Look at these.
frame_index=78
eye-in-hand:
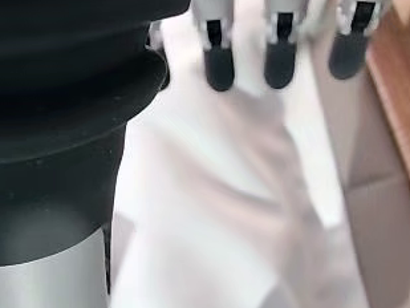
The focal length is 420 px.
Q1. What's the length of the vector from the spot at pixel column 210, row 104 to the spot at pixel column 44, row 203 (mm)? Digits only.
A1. 423

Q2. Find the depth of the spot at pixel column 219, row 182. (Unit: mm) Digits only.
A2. 431

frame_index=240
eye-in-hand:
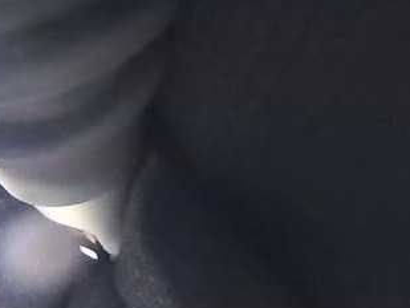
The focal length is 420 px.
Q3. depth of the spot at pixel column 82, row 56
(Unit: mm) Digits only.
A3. 67

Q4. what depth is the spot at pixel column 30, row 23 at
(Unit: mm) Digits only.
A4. 64

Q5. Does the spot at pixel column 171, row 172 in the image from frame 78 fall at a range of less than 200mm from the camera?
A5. No.

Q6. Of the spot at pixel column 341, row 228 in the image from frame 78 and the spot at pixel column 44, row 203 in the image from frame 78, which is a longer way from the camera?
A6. spot at pixel column 341, row 228 in the image from frame 78

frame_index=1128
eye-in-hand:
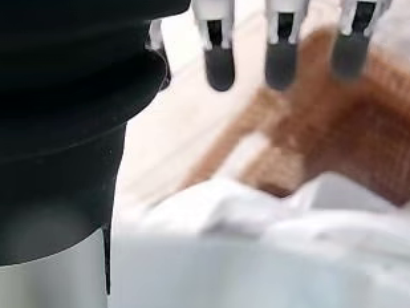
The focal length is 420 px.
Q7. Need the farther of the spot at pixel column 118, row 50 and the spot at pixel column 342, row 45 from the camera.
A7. spot at pixel column 342, row 45

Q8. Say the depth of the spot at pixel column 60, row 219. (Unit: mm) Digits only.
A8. 61

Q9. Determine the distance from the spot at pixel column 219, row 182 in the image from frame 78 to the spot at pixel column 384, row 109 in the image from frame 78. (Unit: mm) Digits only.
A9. 207

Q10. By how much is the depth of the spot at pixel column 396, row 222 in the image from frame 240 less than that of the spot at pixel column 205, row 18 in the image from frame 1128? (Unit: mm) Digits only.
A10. 87

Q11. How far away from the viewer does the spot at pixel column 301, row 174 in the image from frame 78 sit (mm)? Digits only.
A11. 470

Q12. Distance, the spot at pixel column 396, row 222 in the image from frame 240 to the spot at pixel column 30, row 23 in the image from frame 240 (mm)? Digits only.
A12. 66

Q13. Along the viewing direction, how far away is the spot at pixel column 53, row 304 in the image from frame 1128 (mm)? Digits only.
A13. 66

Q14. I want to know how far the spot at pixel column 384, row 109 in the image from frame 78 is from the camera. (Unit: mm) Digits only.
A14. 474

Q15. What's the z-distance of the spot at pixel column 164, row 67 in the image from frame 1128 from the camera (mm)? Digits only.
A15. 70

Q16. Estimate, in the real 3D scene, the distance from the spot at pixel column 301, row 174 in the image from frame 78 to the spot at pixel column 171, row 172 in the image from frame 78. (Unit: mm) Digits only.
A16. 150

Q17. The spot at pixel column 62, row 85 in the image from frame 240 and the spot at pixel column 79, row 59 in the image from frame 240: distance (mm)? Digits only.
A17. 5

